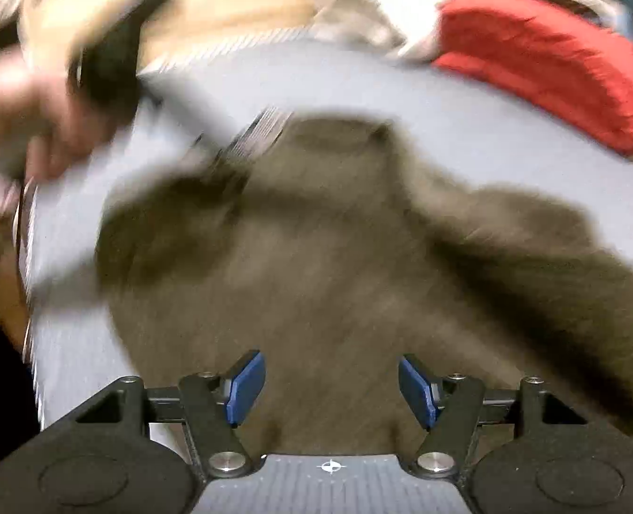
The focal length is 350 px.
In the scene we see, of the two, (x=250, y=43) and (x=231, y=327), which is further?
(x=250, y=43)

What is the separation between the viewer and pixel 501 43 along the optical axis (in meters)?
0.635

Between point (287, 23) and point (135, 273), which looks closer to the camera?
point (135, 273)

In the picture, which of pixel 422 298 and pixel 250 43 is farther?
pixel 250 43

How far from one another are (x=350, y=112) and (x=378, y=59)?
0.489 metres

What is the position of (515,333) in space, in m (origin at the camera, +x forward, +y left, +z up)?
(0.254, -0.164, -0.062)

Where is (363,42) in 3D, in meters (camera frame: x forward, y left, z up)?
(1.001, -0.145, 0.709)

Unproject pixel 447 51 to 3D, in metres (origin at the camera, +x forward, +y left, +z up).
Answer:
(0.801, -0.348, 0.568)

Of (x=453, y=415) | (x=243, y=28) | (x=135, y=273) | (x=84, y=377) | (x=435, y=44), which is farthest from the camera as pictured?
(x=243, y=28)

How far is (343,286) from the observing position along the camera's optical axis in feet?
1.017

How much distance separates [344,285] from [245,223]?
134mm

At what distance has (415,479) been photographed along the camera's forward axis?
0.051 meters

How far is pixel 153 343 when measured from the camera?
28.5 centimetres

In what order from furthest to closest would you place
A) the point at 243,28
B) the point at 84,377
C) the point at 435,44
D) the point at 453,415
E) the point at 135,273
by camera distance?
the point at 243,28 > the point at 435,44 > the point at 135,273 > the point at 84,377 > the point at 453,415

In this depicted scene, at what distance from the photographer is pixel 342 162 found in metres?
0.427

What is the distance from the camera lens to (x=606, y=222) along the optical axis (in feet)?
1.315

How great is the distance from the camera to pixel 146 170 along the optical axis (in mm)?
516

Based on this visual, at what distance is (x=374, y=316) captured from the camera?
0.941 feet

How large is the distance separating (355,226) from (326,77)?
0.640 m

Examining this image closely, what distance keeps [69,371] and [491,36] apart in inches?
38.80

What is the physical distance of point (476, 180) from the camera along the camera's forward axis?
468mm

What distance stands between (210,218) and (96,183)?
0.299m

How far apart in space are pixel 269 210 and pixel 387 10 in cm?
82.2
